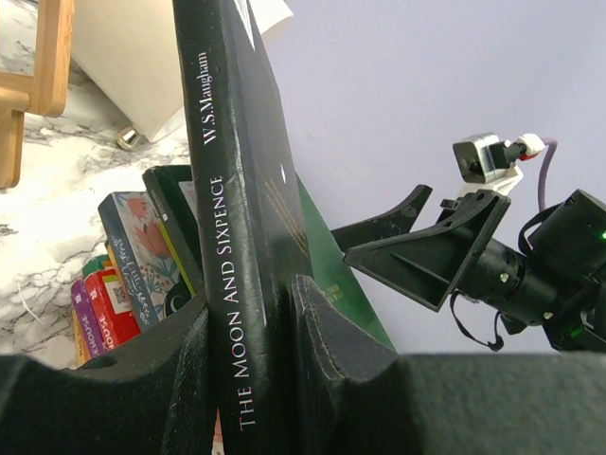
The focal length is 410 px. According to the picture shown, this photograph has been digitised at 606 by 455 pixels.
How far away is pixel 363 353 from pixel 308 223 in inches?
10.20

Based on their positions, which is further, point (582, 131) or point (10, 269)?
point (582, 131)

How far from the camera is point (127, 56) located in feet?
1.378

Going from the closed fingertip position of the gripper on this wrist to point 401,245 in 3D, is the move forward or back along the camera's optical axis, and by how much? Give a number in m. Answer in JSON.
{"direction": "forward", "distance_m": 0.173}

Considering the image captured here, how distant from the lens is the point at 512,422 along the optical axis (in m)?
0.031

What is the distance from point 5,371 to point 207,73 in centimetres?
11.2

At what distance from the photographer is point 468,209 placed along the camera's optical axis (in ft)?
1.068

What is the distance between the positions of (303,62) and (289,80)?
46 millimetres

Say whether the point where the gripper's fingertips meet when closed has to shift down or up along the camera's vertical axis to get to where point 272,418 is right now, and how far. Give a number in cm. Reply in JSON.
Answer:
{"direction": "down", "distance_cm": 2.7}

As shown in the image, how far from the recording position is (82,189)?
43.0 centimetres

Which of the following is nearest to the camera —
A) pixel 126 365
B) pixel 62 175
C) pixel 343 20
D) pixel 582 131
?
pixel 126 365

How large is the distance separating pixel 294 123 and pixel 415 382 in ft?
2.842

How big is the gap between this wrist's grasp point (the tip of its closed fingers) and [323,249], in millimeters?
189

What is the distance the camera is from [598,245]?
0.337m

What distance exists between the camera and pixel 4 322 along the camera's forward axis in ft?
0.998

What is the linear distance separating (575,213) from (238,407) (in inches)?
13.28

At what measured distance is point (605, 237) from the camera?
1.096 ft

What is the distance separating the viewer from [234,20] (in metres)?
0.143

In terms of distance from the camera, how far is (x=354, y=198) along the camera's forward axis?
32.78 inches

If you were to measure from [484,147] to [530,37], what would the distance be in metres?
0.431

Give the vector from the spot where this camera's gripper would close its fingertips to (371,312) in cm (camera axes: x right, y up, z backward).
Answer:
(7.2, -5.0, -19.2)

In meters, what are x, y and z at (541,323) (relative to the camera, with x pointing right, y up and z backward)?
(0.215, -0.087, -0.379)

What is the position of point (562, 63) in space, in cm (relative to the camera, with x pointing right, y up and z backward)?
(40.0, 25.2, -65.3)

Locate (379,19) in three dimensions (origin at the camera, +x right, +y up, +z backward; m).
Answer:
(0.139, 0.383, -0.764)

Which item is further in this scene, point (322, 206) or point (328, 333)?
point (322, 206)

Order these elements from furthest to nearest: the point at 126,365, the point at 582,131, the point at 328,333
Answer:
the point at 582,131
the point at 328,333
the point at 126,365
